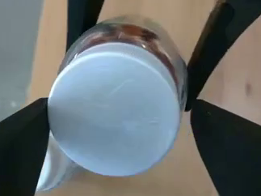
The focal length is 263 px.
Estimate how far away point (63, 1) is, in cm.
31.5
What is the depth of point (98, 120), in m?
0.09
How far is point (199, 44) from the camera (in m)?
0.12
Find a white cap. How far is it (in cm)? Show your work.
Position in the image: (112, 117)
Opposite edges: (49, 109), (180, 109)
Size in pixels = 180 - 49 = 131 px
Real size: about 4.7 cm
Depth = focal length * real size / size in pixels = 263 * 4.7 / 131 = 9.4 cm
